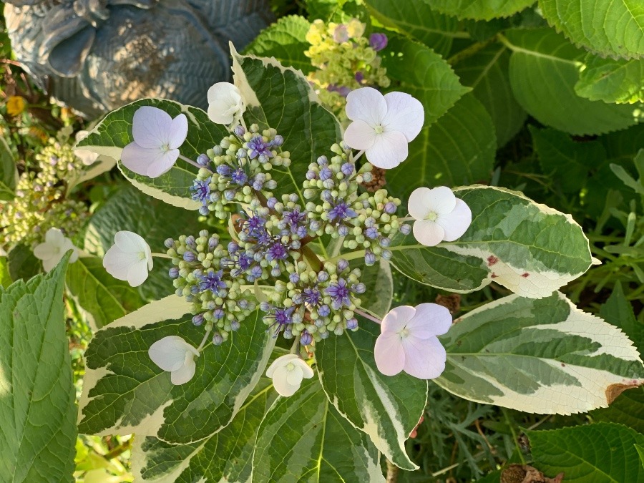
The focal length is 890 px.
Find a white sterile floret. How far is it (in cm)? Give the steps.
Position in the image: (383, 124)
Opposite edges: (351, 91), (407, 154)
Span in pixels = √((407 - 351)² + (154 - 91)²) = 84 px
True span ≈ 3.7 cm
Distance from the camera = focal length · true span / span in pixels = 890 · 3.7 / 84 = 39.2 cm
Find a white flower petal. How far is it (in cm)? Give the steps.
Position in the image: (403, 114)
Opposite edges: (391, 92), (415, 137)
Span in pixels = √((415 - 391)² + (137 - 92)²) = 51 px
True span ≈ 2.2 cm
Distance from the camera = focal length · true span / span in pixels = 890 · 2.2 / 51 = 38.4 cm
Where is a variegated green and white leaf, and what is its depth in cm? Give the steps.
Position in the image: (500, 247)
Opposite edges: (393, 255), (587, 242)
Span in pixels = √((587 - 393)² + (255 - 242)²) = 194 px
True span ≈ 9.1 cm
Distance from the camera = focal length · true span / span in pixels = 890 · 9.1 / 194 = 41.7 cm
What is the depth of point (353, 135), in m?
0.392
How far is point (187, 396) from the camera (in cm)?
44.4
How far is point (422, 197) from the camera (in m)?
0.391
